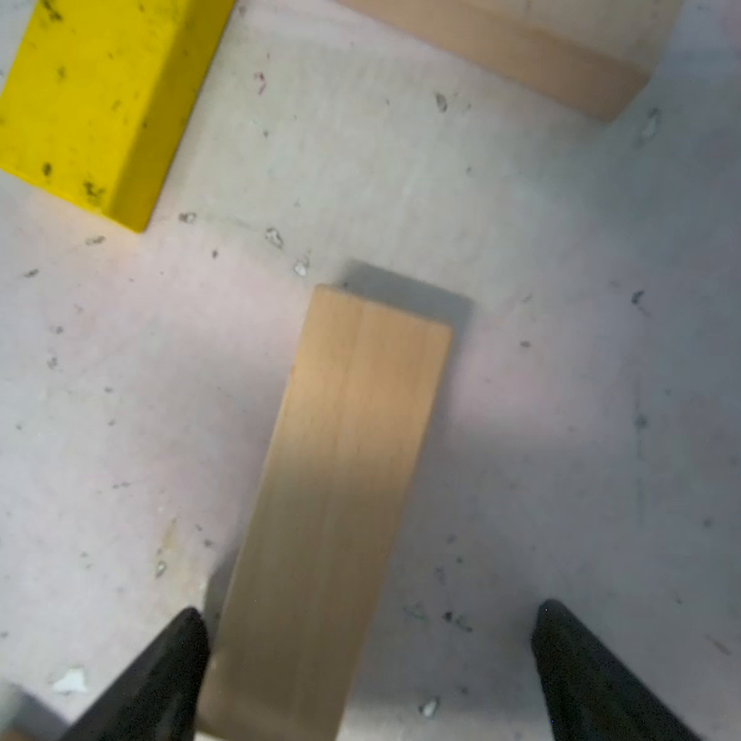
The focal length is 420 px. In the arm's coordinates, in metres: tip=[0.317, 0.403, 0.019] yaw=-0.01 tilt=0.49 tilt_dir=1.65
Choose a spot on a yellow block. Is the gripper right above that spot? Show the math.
Yellow block: pixel (113, 60)
Spot straight below the gripper: (361, 620)
Error right in the picture ≈ -0.051 m
Error up in the picture ≈ 0.112 m
Picture right, in the arm's axes = (cos(yaw), sin(yaw)) = (cos(-0.01), sin(-0.01)) = (1.000, -0.010)
Picture up, in the arm's axes = (-sin(yaw), cos(yaw)) = (0.010, 1.000)
Move = error right * picture right + error up * picture up = -0.051 * (1.000, -0.010) + 0.112 * (0.010, 1.000) = (-0.050, 0.113) m
Goal = tip + move = (0.317, 0.403) + (-0.050, 0.113) = (0.267, 0.516) m
Length of the move = sqrt((-0.050)^2 + 0.113^2) = 0.124 m
Lined up (within 0.02 m)? 0.124 >= 0.02, so no
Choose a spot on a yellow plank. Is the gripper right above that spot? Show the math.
Yellow plank: pixel (364, 379)
Spot straight below the gripper: (361, 620)
Error right in the picture ≈ 0.000 m
Error up in the picture ≈ 0.051 m
Picture right, in the arm's axes = (cos(yaw), sin(yaw)) = (cos(-0.01), sin(-0.01)) = (1.000, -0.010)
Picture up, in the arm's axes = (-sin(yaw), cos(yaw)) = (0.010, 1.000)
Move = error right * picture right + error up * picture up = 0.000 * (1.000, -0.010) + 0.051 * (0.010, 1.000) = (0.001, 0.051) m
Goal = tip + move = (0.317, 0.403) + (0.001, 0.051) = (0.318, 0.454) m
Length of the move = sqrt(0.001^2 + 0.051^2) = 0.051 m
Lined up (within 0.02 m)? 0.051 >= 0.02, so no
